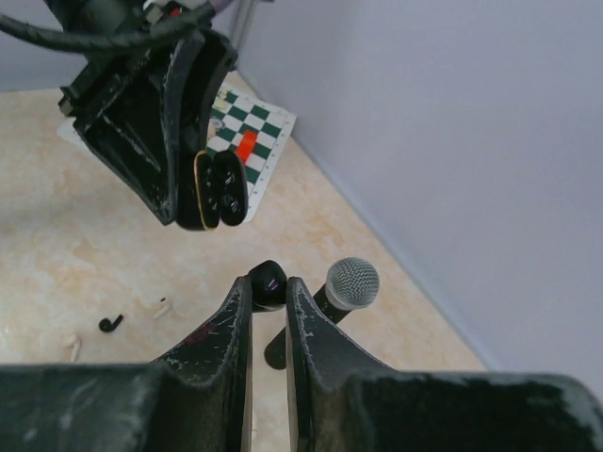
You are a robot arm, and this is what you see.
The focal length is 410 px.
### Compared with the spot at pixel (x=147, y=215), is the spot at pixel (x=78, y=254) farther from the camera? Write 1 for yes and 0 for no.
0

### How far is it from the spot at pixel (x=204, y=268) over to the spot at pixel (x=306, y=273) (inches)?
6.4 inches

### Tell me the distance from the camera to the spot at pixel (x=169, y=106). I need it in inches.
9.6 inches

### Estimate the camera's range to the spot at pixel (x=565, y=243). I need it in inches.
22.6 inches

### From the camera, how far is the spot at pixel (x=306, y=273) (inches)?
25.7 inches

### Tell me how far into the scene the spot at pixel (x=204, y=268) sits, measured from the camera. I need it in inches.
22.9 inches

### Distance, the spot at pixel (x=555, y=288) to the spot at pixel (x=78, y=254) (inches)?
26.3 inches

